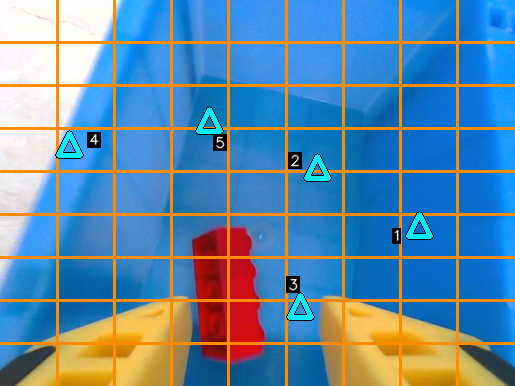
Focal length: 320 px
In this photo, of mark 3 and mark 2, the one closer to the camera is mark 3.
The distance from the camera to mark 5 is 22 centimetres.
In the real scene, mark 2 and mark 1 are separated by 9 centimetres, point to point.
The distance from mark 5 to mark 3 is 14 centimetres.
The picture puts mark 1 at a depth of 15 centimetres.
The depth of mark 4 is 9 centimetres.
